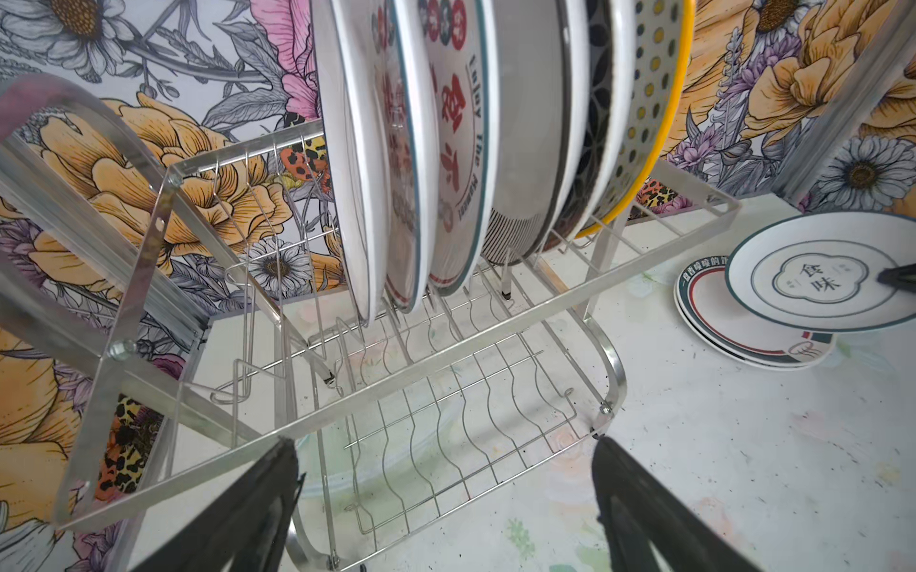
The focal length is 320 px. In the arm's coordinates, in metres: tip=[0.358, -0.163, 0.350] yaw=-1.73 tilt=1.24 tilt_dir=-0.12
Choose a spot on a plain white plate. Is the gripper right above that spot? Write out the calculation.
Plain white plate: at (354, 139)
Where the gripper would land: (479, 571)
Gap right in the image ~ -0.023 m
Gap up in the image ~ 0.076 m
Image right, in the arm's axes = (cos(yaw), sin(yaw)) = (cos(-1.73), sin(-1.73)) = (-0.159, -0.987)
Image up, in the arm's axes = (-sin(yaw), cos(yaw)) = (0.987, -0.159)
Move = gap right * image right + gap up * image up = -0.023 * (-0.159, -0.987) + 0.076 * (0.987, -0.159) = (0.079, 0.011) m
Goal = tip + move = (0.358, -0.163) + (0.079, 0.011) = (0.437, -0.152) m
Distance to move = sqrt(0.079**2 + 0.011**2) = 0.080 m
Lined up (within 0.02 m)? 0.080 >= 0.02, so no
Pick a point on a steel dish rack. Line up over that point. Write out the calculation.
Steel dish rack: at (510, 408)
Where the gripper would land: (479, 571)
Gap right in the image ~ 0.054 m
Gap up in the image ~ 0.155 m
Image right, in the arm's axes = (cos(yaw), sin(yaw)) = (cos(-1.73), sin(-1.73)) = (-0.159, -0.987)
Image up, in the arm's axes = (-sin(yaw), cos(yaw)) = (0.987, -0.159)
Move = gap right * image right + gap up * image up = 0.054 * (-0.159, -0.987) + 0.155 * (0.987, -0.159) = (0.144, -0.078) m
Goal = tip + move = (0.358, -0.163) + (0.144, -0.078) = (0.502, -0.241) m
Distance to move = sqrt(0.144**2 + (-0.078)**2) = 0.164 m
Lined up to begin with (within 0.02 m)? 0.164 >= 0.02, so no
